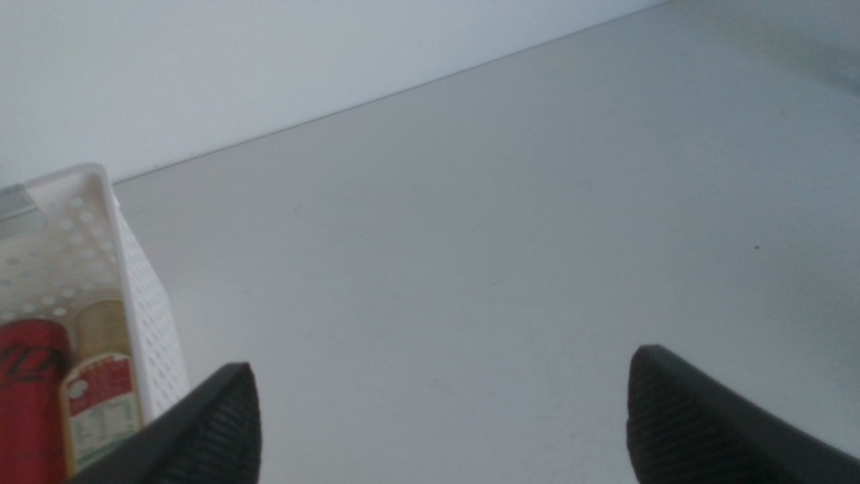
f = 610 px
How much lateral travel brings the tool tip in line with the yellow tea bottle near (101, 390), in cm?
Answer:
22.8 centimeters left.
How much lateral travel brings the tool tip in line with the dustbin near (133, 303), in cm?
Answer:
17.8 centimeters left.
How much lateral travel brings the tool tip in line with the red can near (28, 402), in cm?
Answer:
26.9 centimeters left.
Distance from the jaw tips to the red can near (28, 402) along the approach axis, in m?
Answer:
Around 0.239 meters.
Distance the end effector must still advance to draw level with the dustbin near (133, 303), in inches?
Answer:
Around 8.8 inches.
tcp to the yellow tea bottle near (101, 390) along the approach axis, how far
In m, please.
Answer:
Around 0.253 meters.
